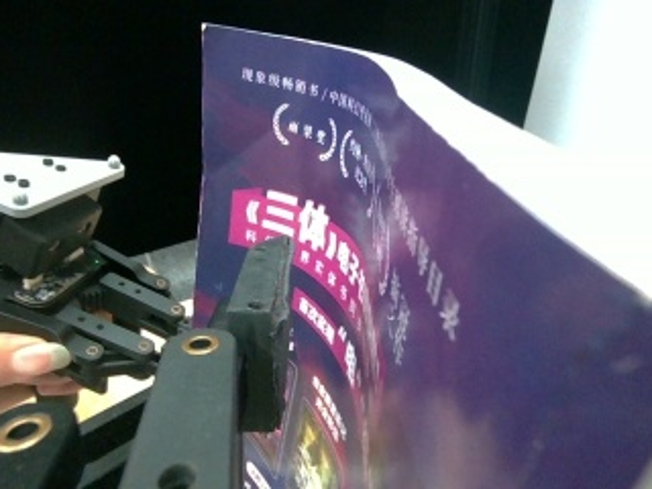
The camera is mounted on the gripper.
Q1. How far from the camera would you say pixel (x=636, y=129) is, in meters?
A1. Close to 1.124 m.

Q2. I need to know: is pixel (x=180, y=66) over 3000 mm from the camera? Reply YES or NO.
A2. NO.

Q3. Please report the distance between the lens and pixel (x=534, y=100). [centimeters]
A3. 138.9 cm.

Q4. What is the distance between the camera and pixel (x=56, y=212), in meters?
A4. Close to 0.209 m.

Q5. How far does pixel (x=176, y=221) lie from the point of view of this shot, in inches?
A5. Pixel (x=176, y=221) sits about 55.1 in away.

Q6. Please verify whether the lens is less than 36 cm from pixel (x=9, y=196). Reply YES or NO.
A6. YES.

